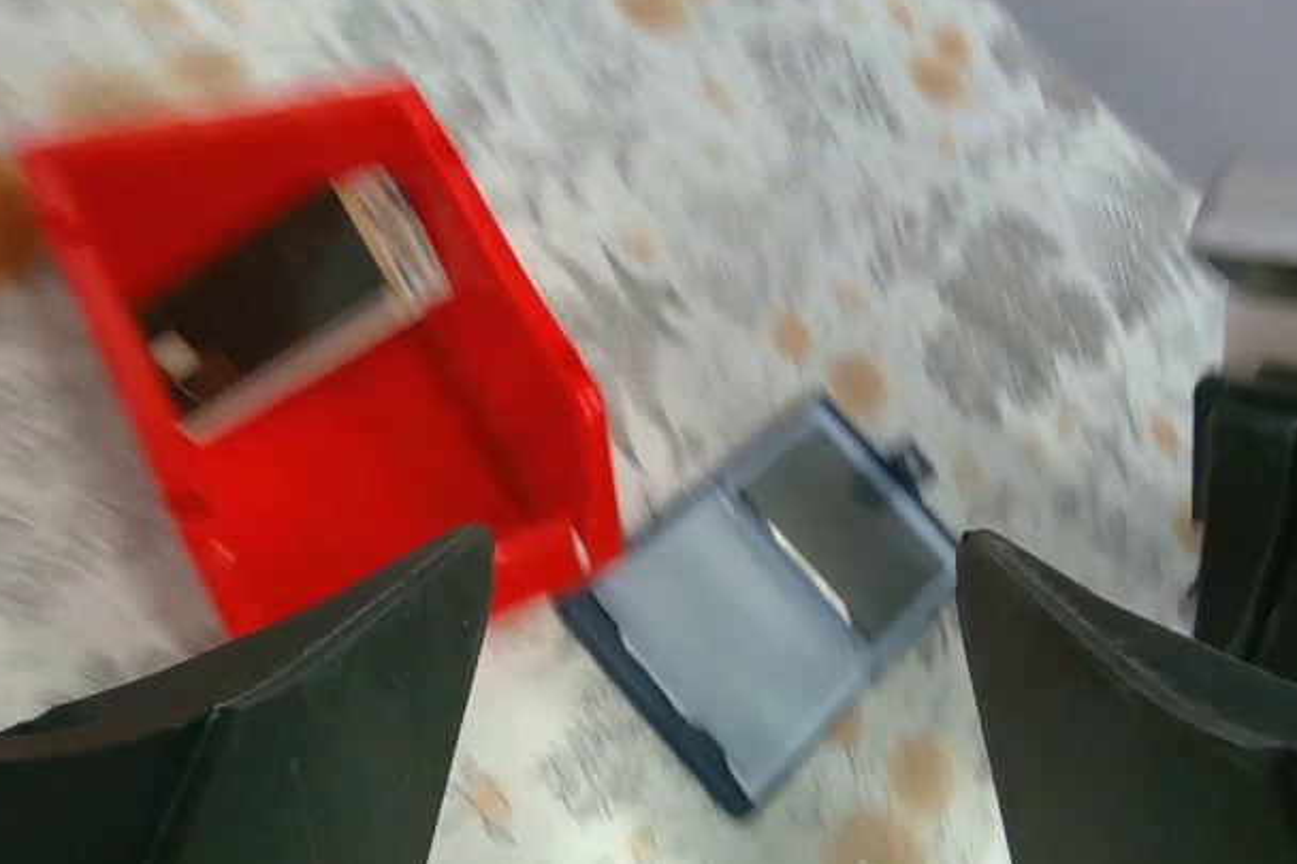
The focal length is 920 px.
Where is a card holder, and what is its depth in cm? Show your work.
Pixel: (762, 602)
Endpoints: (698, 488), (868, 685)
Span in pixels = sqrt((868 - 698)**2 + (685 - 488)**2) = 260 px
Real span ~ 10.3 cm
Depth = focal length * real span / span in pixels = 920 * 10.3 / 260 = 36.4 cm
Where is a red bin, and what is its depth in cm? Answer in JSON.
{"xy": [449, 436], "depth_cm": 34.9}
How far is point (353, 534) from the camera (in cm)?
32.1
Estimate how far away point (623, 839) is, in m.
0.310
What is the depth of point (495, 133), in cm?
42.4
